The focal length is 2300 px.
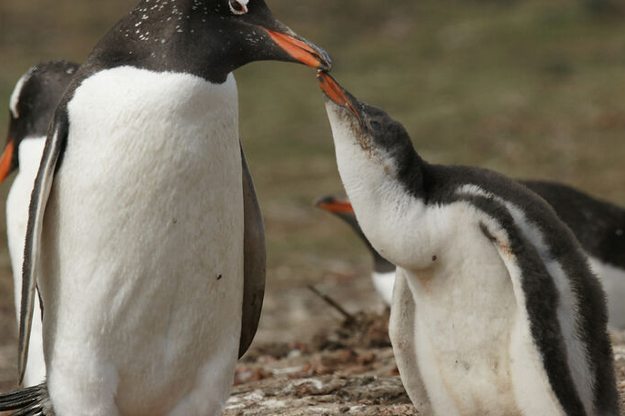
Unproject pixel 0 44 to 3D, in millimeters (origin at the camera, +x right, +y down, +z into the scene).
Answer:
(-5280, -2764, 39095)

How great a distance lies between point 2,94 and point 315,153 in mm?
6415

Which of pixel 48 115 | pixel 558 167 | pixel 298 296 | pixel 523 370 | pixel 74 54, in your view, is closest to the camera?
pixel 523 370

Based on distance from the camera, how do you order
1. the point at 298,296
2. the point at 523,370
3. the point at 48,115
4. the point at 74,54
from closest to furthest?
the point at 523,370 → the point at 48,115 → the point at 298,296 → the point at 74,54

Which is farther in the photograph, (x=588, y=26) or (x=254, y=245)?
(x=588, y=26)

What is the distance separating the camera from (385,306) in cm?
1468

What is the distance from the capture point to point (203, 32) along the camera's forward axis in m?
7.61

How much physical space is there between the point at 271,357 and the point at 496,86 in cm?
2131

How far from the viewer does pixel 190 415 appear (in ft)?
26.3

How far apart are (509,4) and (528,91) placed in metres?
10.5

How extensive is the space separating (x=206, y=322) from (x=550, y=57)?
30.2 metres

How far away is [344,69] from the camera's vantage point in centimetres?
3658

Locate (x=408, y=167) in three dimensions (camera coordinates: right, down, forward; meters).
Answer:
(0.31, -0.13, 7.39)

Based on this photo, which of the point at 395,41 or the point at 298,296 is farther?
the point at 395,41

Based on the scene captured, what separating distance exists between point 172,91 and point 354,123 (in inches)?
23.8

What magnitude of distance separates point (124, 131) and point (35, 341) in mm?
3093

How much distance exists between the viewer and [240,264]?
8157mm

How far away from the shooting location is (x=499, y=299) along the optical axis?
7372 millimetres

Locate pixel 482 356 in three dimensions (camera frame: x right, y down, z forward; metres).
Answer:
(0.55, 0.49, 7.50)

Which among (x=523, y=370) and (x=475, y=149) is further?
(x=475, y=149)

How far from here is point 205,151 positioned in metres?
7.58

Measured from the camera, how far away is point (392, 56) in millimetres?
38565

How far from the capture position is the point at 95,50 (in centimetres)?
803
